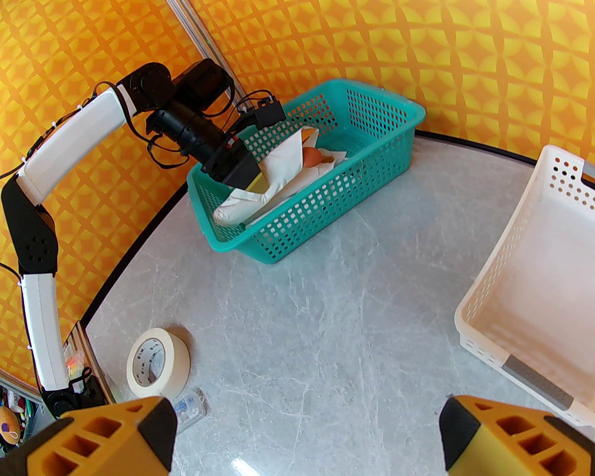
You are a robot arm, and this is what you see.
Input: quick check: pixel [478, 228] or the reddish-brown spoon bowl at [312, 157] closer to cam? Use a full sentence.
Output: Of pixel [478, 228] and the reddish-brown spoon bowl at [312, 157], the one in front from the camera's view is pixel [478, 228].
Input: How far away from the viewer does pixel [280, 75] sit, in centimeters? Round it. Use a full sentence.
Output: Measured from the camera, pixel [280, 75] is 62 centimeters away.
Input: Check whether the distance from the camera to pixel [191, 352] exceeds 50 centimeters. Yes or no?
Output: no
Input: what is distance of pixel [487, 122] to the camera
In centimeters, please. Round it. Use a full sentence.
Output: Pixel [487, 122] appears at a camera distance of 40 centimeters.
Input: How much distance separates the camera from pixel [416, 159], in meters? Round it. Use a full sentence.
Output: Looking through the camera, pixel [416, 159] is about 0.47 meters away.
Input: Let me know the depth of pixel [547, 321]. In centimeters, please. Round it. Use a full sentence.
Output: From the lens, pixel [547, 321] is about 26 centimeters away.
